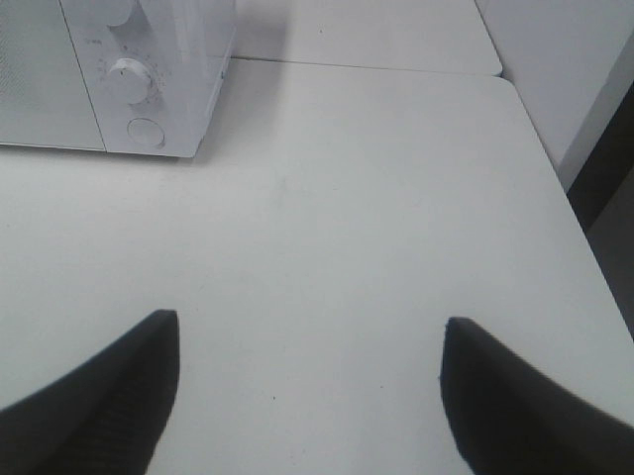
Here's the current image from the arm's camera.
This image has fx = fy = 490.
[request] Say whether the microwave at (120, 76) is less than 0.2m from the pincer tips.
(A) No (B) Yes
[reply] (A) No
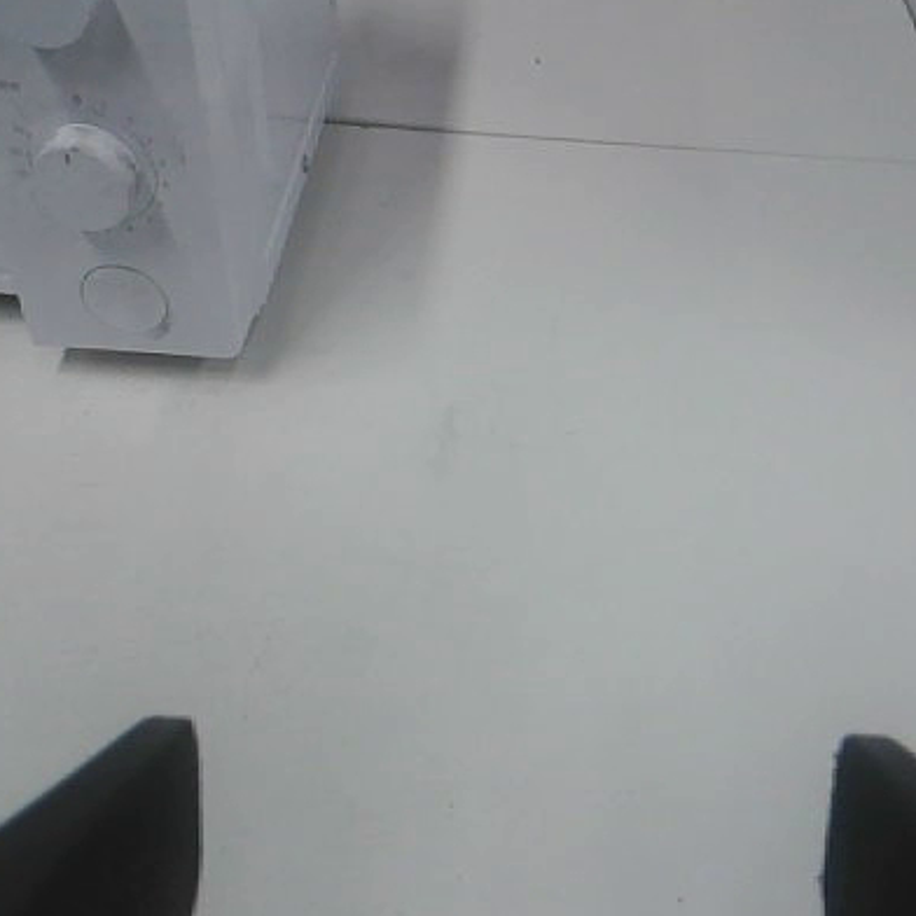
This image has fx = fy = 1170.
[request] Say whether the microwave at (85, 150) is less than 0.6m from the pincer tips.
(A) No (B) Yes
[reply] (B) Yes
